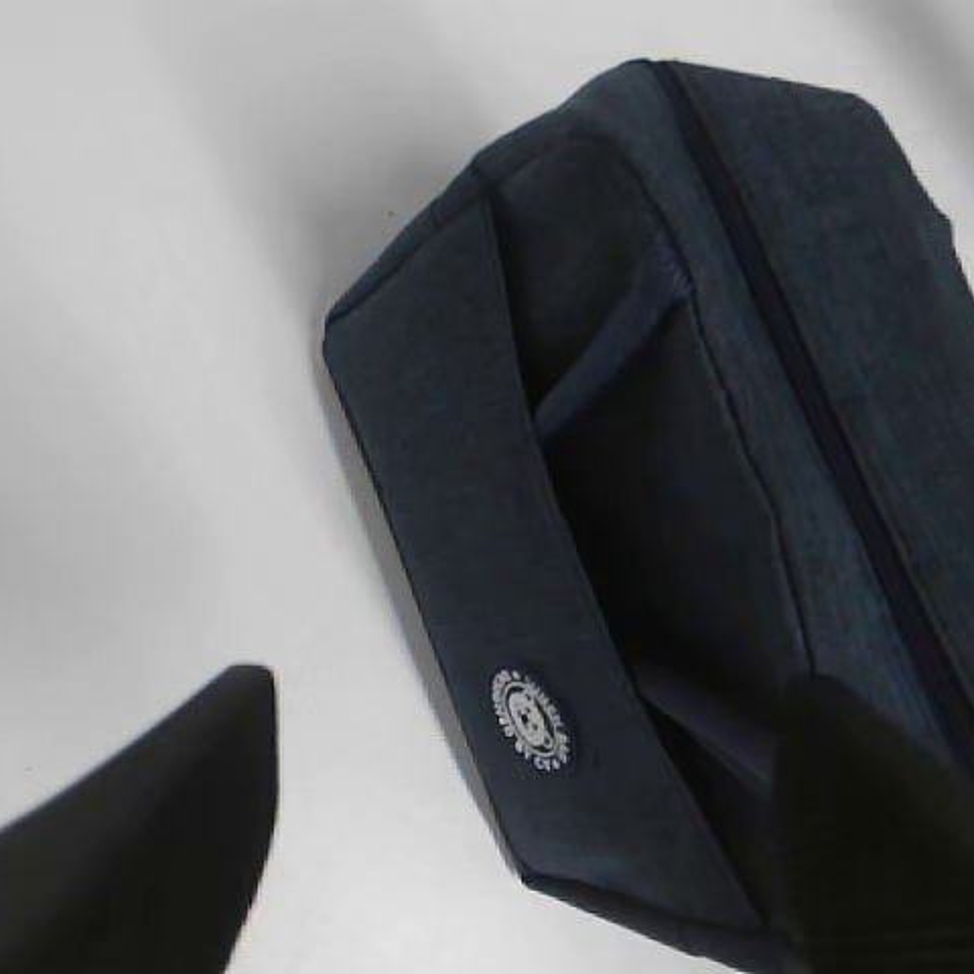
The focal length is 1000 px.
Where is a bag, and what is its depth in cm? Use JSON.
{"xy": [599, 431], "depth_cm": 25.7}
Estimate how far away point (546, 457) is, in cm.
28.0
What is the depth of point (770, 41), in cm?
51.2
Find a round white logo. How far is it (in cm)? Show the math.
Location: (526, 711)
Edge pixels: (495, 673), (565, 766)
Apparent size = sqrt((565 - 495)^2 + (766 - 673)^2) = 116 px
Physical size ≈ 3.9 cm
Distance from the camera = focal length * physical size / apparent size = 1000 * 3.9 / 116 = 33.6 cm
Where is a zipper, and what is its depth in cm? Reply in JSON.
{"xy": [964, 731], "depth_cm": 23.8}
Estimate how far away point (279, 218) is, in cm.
41.0
